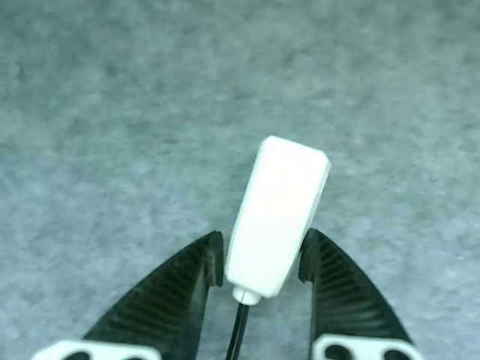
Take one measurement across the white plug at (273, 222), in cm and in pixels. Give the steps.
True size ≈ 6.8 cm
Opposite edges: (247, 304), (299, 144)
Size in the image = √((299 - 247)² + (304 - 144)²) = 168 px
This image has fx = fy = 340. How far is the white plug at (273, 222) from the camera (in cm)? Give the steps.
Depth = focal length · true size / size in the image = 340 · 6.8 / 168 = 13.8 cm
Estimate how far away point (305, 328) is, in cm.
17.9
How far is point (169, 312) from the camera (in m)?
0.091
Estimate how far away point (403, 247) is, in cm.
18.0
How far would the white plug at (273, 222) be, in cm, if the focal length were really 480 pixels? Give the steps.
Depth = focal length · true size / size in the image = 480 · 6.8 / 168 = 19.4 cm
